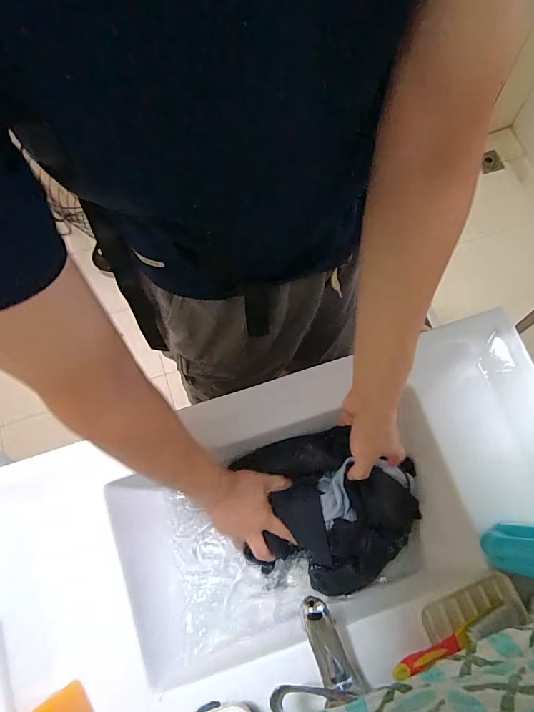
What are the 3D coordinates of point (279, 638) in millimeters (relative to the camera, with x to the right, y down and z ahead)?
(20, 424, 549)

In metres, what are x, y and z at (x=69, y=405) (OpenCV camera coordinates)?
(-0.160, 0.044, 0.341)

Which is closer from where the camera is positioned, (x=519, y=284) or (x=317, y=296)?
(x=317, y=296)

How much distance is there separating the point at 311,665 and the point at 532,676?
383mm

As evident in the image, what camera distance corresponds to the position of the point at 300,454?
0.621 metres

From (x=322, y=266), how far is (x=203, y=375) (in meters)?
0.324

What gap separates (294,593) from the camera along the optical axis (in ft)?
1.925

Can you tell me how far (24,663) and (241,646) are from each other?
0.275 m

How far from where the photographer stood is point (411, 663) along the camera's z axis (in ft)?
1.409

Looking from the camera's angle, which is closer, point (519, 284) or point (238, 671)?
point (238, 671)

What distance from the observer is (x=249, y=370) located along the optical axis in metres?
0.784

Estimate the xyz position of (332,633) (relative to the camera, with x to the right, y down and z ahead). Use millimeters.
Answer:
(75, 319, 416)

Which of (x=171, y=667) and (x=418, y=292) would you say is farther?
(x=171, y=667)

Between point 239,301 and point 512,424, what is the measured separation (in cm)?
43.4

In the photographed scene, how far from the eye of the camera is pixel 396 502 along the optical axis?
57.5 centimetres

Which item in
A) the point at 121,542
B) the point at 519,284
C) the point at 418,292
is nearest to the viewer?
the point at 418,292

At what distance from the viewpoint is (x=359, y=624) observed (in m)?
0.480

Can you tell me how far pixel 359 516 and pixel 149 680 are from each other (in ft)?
1.157

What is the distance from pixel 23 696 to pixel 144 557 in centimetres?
19.6

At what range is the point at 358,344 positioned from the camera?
43.4cm

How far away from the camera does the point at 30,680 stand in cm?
45.7

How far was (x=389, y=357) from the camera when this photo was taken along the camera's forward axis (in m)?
0.415

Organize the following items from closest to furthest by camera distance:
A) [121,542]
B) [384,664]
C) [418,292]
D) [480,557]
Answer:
1. [418,292]
2. [384,664]
3. [480,557]
4. [121,542]
